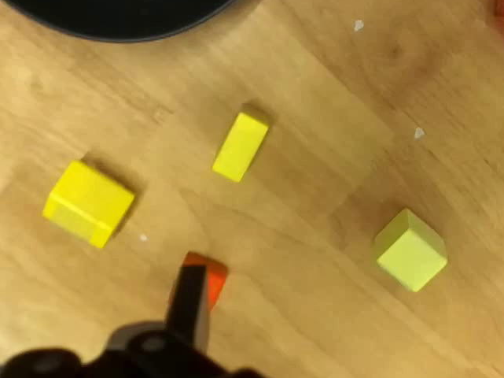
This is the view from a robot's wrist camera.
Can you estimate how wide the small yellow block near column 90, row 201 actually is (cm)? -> around 4.1 centimeters
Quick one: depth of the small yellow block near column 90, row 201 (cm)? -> around 33.0 centimeters
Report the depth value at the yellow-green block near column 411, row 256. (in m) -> around 0.344 meters
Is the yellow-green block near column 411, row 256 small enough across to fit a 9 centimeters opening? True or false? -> true
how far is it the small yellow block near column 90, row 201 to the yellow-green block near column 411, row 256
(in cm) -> around 19.0 centimeters
